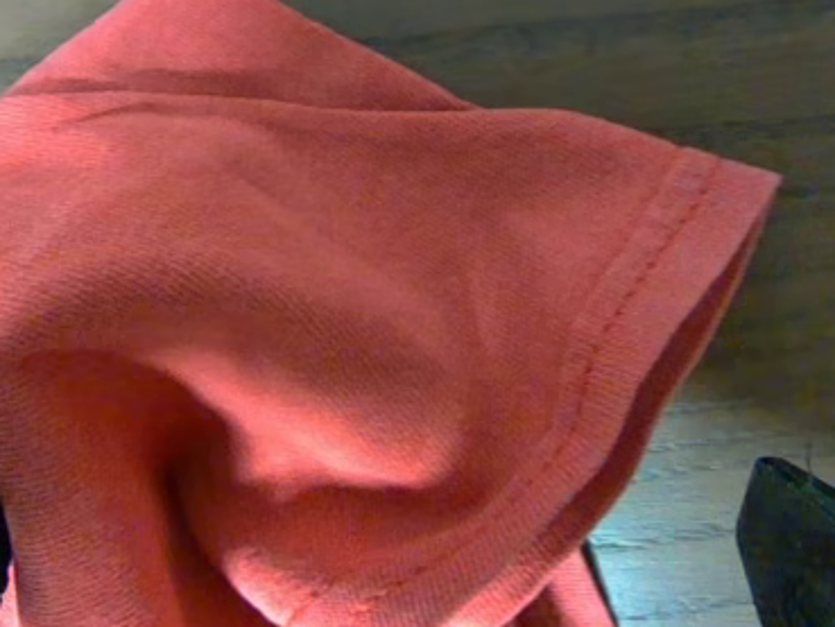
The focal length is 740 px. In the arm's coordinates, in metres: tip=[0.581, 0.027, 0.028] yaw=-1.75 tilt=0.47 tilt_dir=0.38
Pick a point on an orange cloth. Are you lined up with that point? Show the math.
Orange cloth: pixel (297, 304)
Spot straight below the gripper: (387, 499)
Gap right in the picture ≈ -0.012 m
Gap up in the picture ≈ 0.026 m
Picture right, in the arm's axes = (cos(yaw), sin(yaw)) = (cos(-1.75), sin(-1.75)) = (-0.178, -0.984)
Picture up, in the arm's axes = (-sin(yaw), cos(yaw)) = (0.984, -0.178)
Move = gap right × picture right + gap up × picture up = -0.012 × (-0.178, -0.984) + 0.026 × (0.984, -0.178) = (0.028, 0.007) m
New position = tip + move = (0.581, 0.027) + (0.028, 0.007) = (0.609, 0.034) m
Distance to move = √(0.028² + 0.007²) = 0.029 m
Lined up (within 0.02 m)? 0.029 ≥ 0.02, so no
